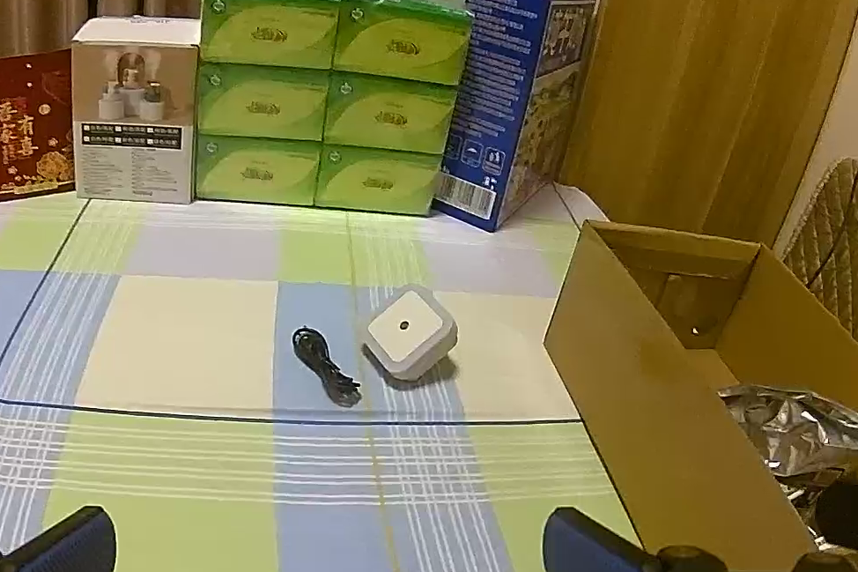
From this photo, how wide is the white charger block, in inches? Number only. 3
